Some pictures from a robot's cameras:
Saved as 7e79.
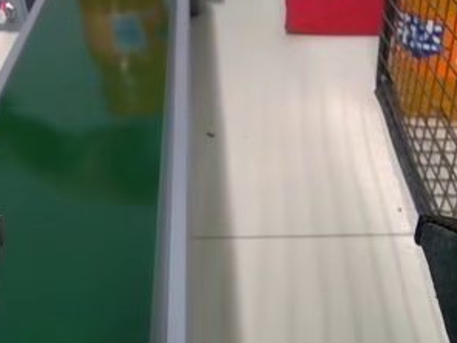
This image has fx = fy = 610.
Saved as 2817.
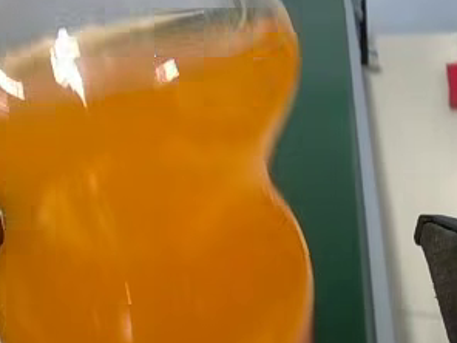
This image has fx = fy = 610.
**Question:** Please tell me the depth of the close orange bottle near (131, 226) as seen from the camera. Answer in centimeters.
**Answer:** 9.4 centimeters

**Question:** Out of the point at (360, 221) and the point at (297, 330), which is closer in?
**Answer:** The point at (297, 330)

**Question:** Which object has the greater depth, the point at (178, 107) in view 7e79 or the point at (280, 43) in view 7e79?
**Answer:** The point at (280, 43) in view 7e79

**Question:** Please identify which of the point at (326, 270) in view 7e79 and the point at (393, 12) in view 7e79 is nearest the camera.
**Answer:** The point at (326, 270) in view 7e79

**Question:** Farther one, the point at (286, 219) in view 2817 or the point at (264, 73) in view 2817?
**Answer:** The point at (286, 219) in view 2817

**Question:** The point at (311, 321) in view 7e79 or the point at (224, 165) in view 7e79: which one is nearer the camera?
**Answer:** The point at (311, 321) in view 7e79

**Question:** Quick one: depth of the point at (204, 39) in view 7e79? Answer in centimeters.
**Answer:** 49.8 centimeters

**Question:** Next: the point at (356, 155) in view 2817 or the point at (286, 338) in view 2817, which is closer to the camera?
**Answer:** The point at (286, 338) in view 2817

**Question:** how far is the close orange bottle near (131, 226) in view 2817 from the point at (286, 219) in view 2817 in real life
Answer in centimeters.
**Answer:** 3.6 centimeters

